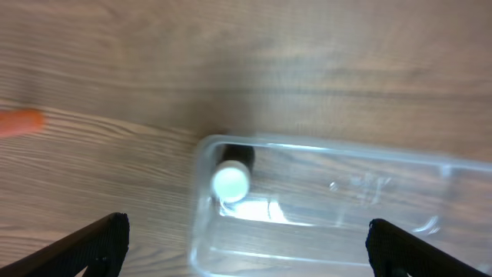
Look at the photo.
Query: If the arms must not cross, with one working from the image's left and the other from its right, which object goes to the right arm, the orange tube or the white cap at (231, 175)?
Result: the white cap
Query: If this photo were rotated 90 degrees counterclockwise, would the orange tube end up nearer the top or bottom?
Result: bottom
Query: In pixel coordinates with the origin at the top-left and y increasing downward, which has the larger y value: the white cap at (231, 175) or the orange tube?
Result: the white cap
